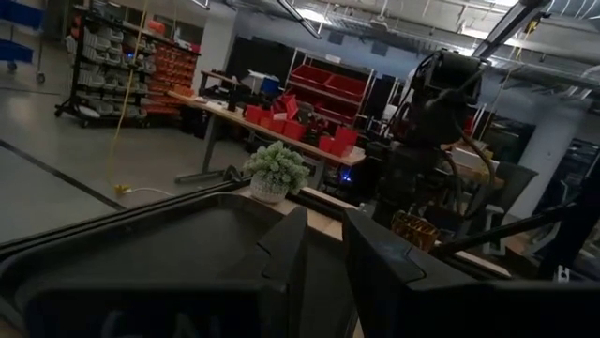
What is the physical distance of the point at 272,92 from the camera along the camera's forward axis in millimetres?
5140

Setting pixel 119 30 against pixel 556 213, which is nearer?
pixel 556 213

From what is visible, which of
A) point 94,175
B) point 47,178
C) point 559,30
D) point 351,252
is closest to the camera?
point 351,252

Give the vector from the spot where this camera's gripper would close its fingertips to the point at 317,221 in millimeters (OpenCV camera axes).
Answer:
(27, 102, 632)

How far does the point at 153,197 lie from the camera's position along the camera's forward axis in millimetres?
2561

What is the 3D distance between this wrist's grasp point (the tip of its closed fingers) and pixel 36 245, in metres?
0.389

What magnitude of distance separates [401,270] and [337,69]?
5.335 metres

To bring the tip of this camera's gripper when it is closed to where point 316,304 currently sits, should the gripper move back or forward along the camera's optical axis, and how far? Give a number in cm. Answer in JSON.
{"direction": "forward", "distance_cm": 32.1}

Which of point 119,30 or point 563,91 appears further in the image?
point 563,91

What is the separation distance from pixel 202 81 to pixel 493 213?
5080mm

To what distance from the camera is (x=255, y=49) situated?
5498 mm

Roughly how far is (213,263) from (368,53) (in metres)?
5.432

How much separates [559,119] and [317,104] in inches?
141.35

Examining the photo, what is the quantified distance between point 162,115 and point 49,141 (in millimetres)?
2122

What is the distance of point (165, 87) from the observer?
4.909 metres

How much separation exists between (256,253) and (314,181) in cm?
299.9

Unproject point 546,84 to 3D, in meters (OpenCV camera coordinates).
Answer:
(3.577, -1.267, 4.400)

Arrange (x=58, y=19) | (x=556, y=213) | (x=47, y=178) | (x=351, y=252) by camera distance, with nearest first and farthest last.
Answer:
1. (x=351, y=252)
2. (x=556, y=213)
3. (x=47, y=178)
4. (x=58, y=19)

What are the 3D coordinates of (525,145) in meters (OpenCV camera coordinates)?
(3.372, -0.384, 4.535)

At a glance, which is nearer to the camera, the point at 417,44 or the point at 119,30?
the point at 119,30

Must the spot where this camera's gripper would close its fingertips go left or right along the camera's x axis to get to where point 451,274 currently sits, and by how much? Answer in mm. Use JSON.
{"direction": "right", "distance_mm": 21}

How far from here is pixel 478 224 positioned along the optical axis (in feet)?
7.483

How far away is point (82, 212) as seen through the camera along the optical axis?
2.030m

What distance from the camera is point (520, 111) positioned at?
4555 millimetres

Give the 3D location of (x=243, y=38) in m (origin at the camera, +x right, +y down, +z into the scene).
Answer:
(-1.100, -2.493, 5.655)

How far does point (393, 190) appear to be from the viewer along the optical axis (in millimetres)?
552

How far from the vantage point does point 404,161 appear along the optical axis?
1.631ft
